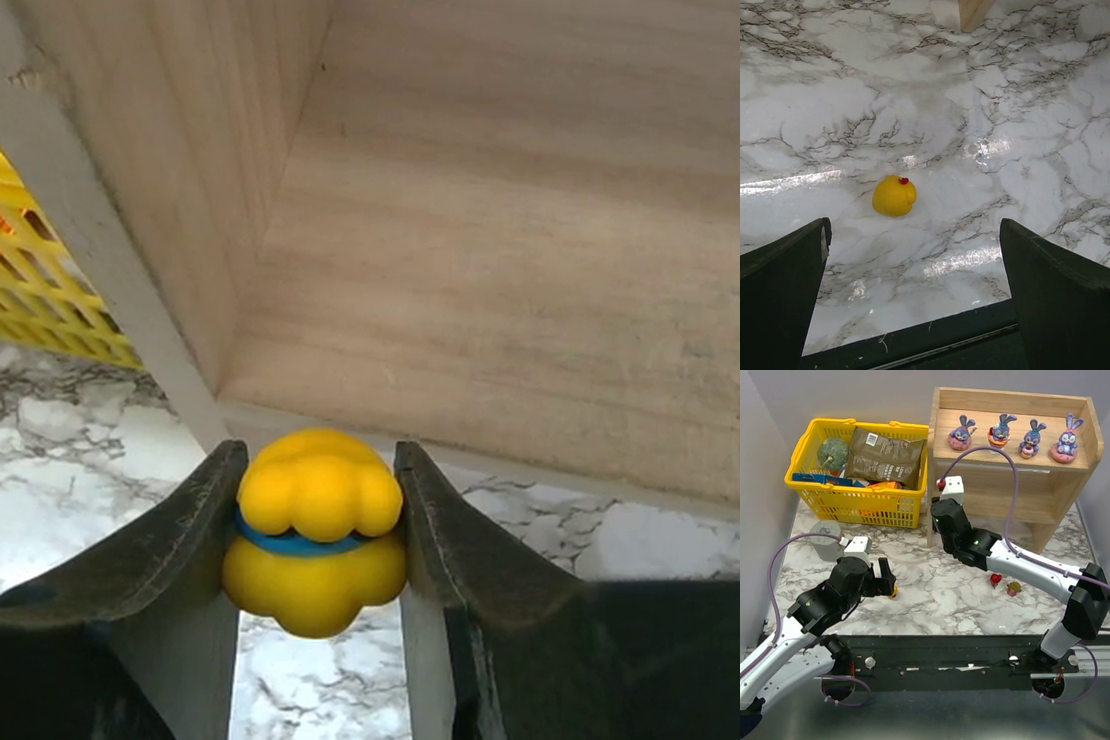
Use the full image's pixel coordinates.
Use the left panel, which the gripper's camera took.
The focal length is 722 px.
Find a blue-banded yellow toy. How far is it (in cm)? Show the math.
Location: (310, 567)
Edges: (307, 634), (330, 432)
Span in pixels = √((330 - 307)² + (634 - 432)²) = 203 px
True span ≈ 3.2 cm
Depth = focal length × true span / span in pixels = 722 × 3.2 / 203 = 11.4 cm
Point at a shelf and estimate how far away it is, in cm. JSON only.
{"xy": [584, 251], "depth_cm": 19.6}
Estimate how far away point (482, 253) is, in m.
0.196
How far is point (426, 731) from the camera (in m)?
0.093
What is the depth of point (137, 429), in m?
0.400
